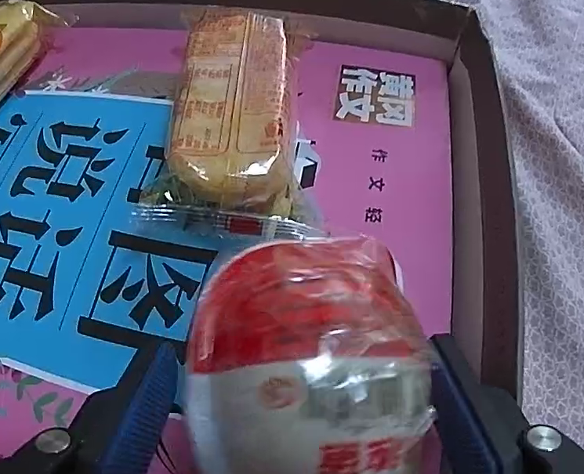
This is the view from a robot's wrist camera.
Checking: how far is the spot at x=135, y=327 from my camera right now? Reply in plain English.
I'd say 13.8 cm.

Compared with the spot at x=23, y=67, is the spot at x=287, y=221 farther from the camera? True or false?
False

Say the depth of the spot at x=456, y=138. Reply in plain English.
Estimated at 17.4 cm.

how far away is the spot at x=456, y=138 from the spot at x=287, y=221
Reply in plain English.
7.5 cm or so.

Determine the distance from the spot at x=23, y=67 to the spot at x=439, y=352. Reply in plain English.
Just about 20.9 cm.

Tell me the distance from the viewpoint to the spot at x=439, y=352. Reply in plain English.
Maybe 10.0 cm.

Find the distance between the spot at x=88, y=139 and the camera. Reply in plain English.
17.5 cm from the camera.

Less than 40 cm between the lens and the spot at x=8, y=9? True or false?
True

